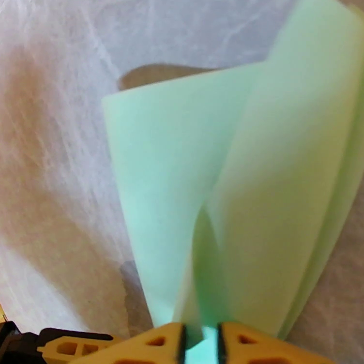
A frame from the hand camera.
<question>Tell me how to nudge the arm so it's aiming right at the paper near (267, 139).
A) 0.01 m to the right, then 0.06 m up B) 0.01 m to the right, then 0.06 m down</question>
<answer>A</answer>
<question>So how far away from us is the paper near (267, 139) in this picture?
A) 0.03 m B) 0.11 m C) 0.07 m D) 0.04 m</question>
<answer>C</answer>
